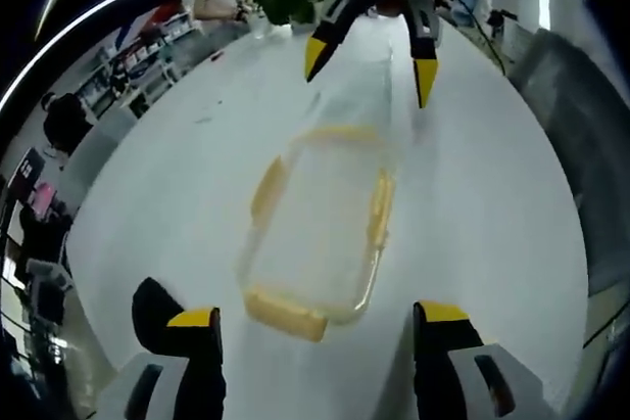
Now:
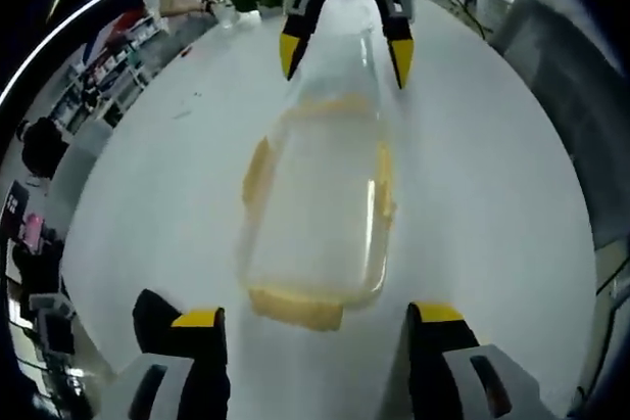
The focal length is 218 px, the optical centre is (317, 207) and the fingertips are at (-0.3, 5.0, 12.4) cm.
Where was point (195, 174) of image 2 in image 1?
[210, 179]
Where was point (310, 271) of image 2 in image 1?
[306, 283]
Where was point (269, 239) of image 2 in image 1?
[270, 250]
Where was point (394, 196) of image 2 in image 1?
[389, 224]
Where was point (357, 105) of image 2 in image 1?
[368, 135]
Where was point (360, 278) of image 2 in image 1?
[348, 296]
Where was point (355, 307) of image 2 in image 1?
[339, 321]
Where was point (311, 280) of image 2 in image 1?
[304, 292]
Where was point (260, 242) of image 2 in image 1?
[262, 252]
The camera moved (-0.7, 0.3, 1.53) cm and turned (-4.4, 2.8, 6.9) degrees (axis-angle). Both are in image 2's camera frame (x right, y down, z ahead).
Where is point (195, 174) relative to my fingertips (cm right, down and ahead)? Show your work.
Same point in image 1: (210, 179)
Lens distortion: too large to triangulate
Depth by eye ≈ 22.3 cm
Right of the camera ≈ -14.2 cm
Down from the camera ≈ -3.8 cm
From the fingertips = (right, down, depth) - fingertips = (-14.2, -3.8, 22.3) - (-0.3, 5.0, 12.4) = (-13.9, -8.8, 9.9) cm
Between the fingers? no
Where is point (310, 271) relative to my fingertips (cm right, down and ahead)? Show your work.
Same point in image 1: (306, 283)
Lens distortion: small
Without the rotation = (306, 283) rotated by (4.4, -2.8, -6.9) degrees = (304, 266)
Disparity in x = 304 - 310 = -6 px, too small to triangulate
Depth by eye ≈ 14.7 cm
Right of the camera ≈ -0.4 cm
Down from the camera ≈ 4.5 cm
From the fingertips = (right, down, depth) - fingertips = (-0.4, 4.5, 14.7) - (-0.3, 5.0, 12.4) = (-0.1, -0.5, 2.3) cm
Between the fingers? no
